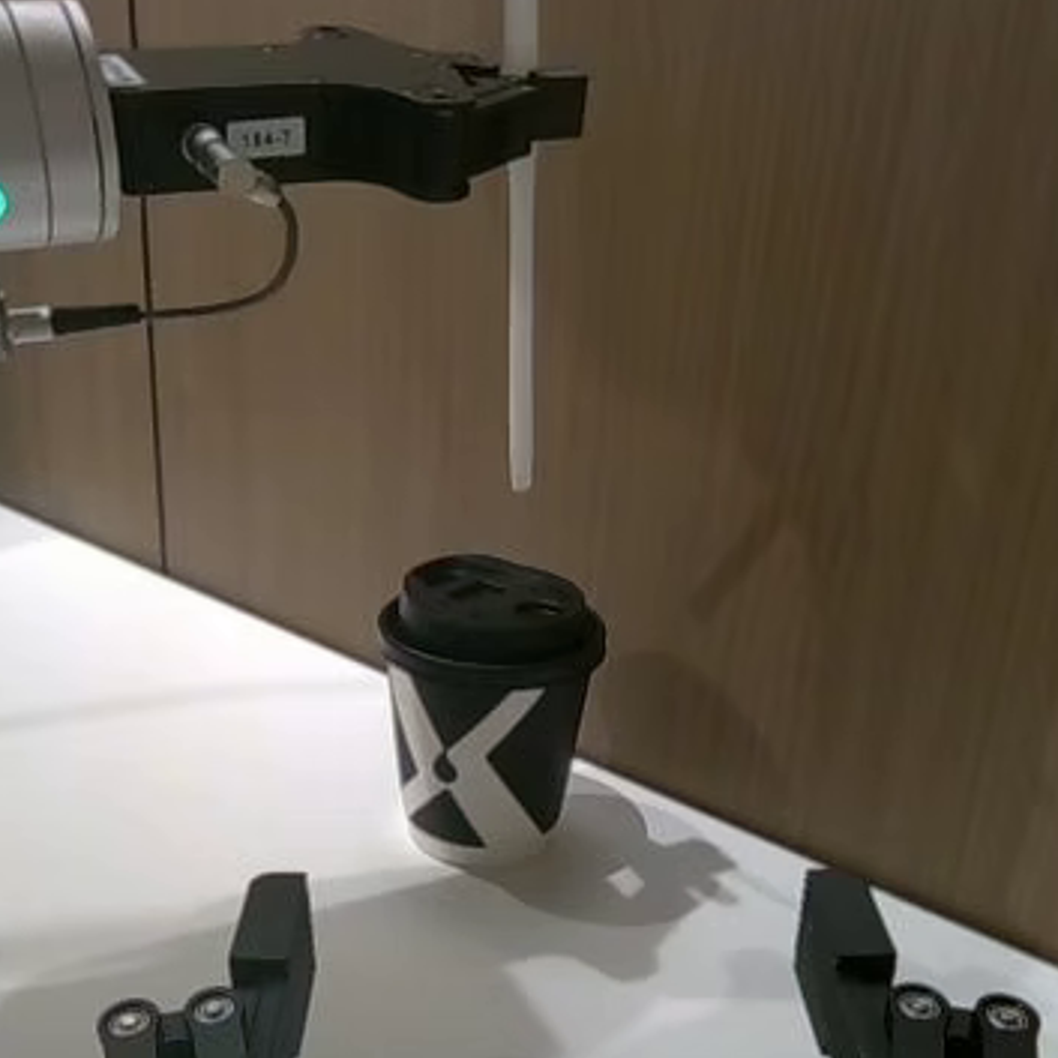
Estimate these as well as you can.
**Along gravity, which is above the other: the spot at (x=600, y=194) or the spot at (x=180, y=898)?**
the spot at (x=600, y=194)

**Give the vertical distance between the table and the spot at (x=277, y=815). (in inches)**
about 0.0 inches

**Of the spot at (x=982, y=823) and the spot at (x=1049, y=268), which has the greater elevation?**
the spot at (x=1049, y=268)

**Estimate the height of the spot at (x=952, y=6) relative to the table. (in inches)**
about 12.5 inches

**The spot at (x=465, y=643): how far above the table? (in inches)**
about 3.9 inches

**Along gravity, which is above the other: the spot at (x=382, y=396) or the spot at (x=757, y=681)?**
the spot at (x=382, y=396)

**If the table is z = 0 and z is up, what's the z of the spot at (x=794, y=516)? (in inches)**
about 5.6 inches

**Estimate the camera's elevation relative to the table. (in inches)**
about 10.5 inches

